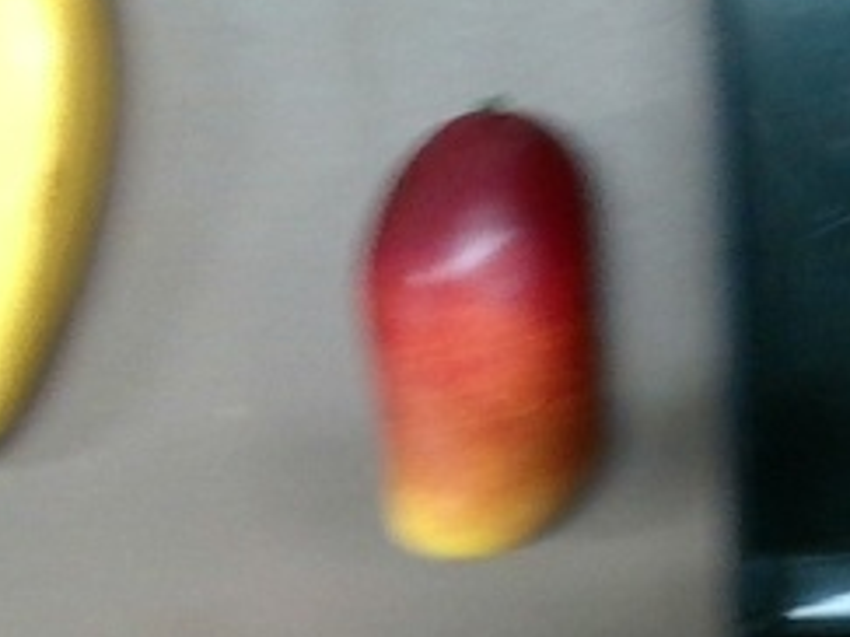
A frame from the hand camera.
For a 2.6 centimetres opening, is the red-and-yellow mango-like fruit at column 484, row 253 narrow enough? Yes or no? -> no
I need the length of the red-and-yellow mango-like fruit at column 484, row 253. (in cm) -> 11.6
